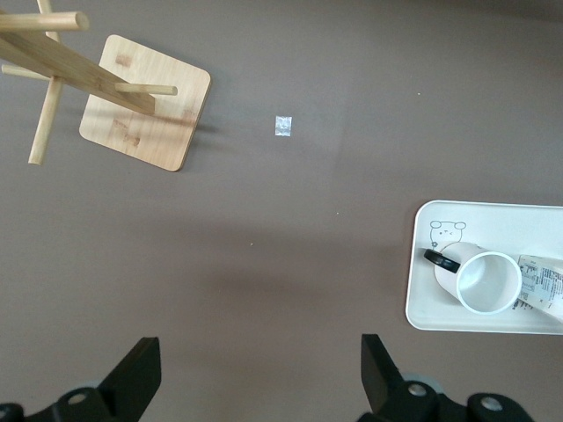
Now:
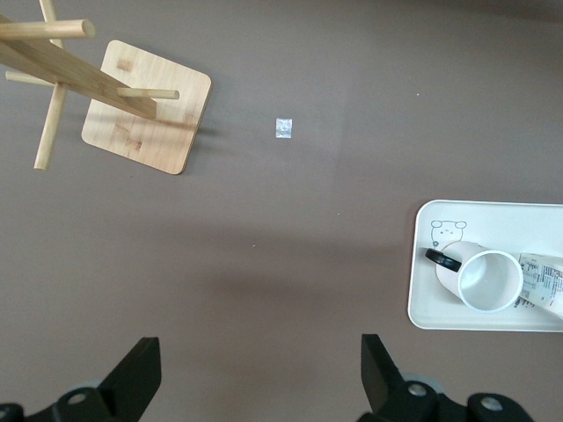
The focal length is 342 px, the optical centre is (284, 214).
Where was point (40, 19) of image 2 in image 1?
[35, 11]
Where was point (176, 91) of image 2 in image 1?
[174, 87]
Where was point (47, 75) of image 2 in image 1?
[42, 68]
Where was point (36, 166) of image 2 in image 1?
[30, 161]
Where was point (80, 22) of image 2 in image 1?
[74, 14]
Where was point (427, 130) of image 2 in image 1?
[427, 130]
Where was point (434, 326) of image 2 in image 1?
[431, 327]
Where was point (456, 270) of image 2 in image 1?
[455, 271]
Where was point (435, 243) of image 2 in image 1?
[434, 244]
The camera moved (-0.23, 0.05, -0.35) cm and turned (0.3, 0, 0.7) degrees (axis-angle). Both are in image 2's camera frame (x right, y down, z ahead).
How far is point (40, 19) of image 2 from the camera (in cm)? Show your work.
In image 1: (35, 11)
Lens distortion: small
Without the rotation = (35, 11) rotated by (-0.3, 0, -0.7) degrees = (33, 16)
Parallax in x = 33 - 40 = -7 px, too small to triangulate
Depth ≈ 50.4 cm
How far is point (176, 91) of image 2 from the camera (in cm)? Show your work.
In image 1: (174, 87)
Lens distortion: small
Without the rotation = (174, 87) rotated by (-0.3, 0, -0.7) degrees = (173, 90)
Parallax in x = 173 - 176 = -3 px, too small to triangulate
Depth ≈ 36.4 cm
